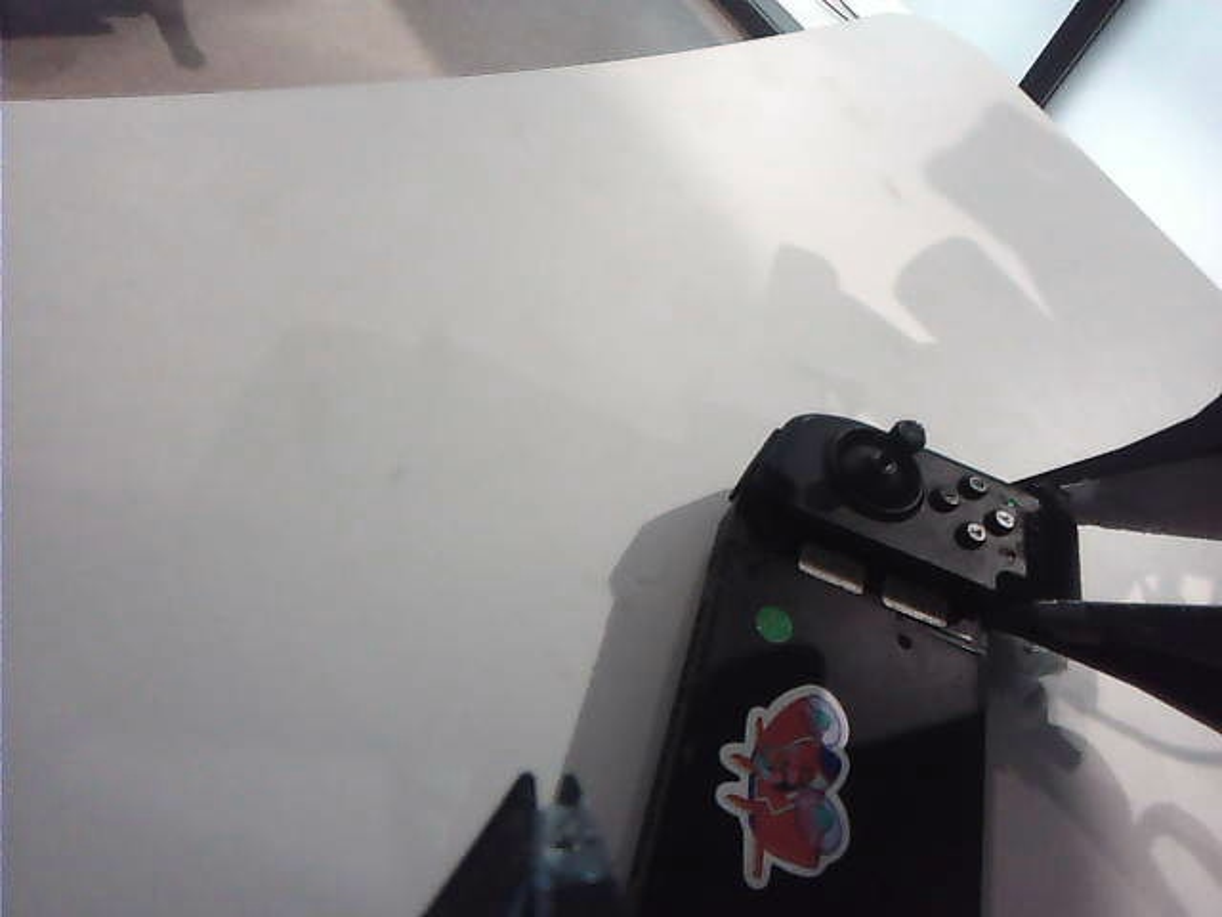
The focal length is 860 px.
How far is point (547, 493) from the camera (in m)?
0.267
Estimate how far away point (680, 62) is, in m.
0.423
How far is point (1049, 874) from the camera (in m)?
0.249
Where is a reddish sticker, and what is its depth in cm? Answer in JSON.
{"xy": [787, 763], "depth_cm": 21.5}
